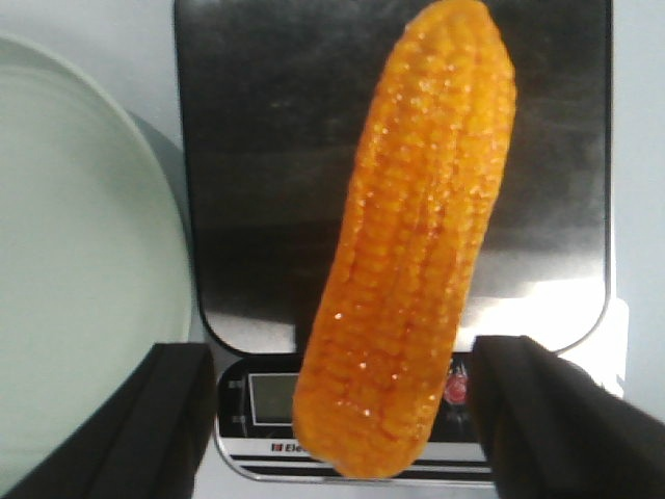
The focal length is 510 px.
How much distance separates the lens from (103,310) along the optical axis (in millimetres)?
222

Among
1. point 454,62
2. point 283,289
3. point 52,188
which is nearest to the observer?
point 454,62

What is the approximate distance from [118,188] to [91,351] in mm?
73

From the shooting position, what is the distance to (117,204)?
8.42 inches

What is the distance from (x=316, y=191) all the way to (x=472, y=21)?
0.225ft

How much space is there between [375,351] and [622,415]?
0.061 meters

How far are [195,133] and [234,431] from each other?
0.115 metres

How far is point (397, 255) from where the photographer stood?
5.16 inches

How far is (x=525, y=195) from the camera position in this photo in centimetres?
16.0

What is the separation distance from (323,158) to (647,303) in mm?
134

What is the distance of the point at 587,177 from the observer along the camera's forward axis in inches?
6.14

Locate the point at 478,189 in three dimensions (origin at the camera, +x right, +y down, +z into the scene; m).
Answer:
(0.038, -0.012, 0.129)

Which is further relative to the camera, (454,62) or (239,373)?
(239,373)

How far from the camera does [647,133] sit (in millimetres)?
187

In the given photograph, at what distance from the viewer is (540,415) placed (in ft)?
0.308

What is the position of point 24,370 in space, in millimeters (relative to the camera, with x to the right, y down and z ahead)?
(-135, 59, 229)

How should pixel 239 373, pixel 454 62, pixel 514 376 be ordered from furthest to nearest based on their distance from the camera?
pixel 239 373, pixel 454 62, pixel 514 376

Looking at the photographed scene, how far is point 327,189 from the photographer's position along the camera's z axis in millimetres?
169

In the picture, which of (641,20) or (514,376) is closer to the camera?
(514,376)

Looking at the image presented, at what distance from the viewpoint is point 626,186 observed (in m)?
0.189

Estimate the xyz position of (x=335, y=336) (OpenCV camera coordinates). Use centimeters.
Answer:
(0.2, 2.6, 13.7)

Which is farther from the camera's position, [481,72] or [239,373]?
[239,373]

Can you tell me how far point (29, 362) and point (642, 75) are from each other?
27.3cm
